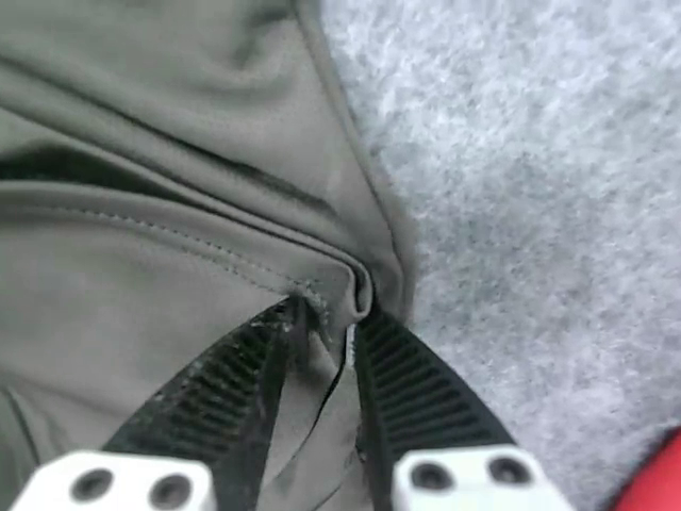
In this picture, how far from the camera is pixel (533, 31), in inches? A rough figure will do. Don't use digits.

three inches

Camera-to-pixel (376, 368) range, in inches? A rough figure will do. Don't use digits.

four inches

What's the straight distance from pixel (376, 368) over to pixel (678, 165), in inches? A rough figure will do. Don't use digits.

three inches

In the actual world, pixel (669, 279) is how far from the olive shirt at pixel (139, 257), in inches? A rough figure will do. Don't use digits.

five inches

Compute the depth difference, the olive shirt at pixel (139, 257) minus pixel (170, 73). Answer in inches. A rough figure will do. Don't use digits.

one inch

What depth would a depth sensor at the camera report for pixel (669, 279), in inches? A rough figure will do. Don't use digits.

four inches

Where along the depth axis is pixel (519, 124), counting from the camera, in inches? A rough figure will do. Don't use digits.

four inches

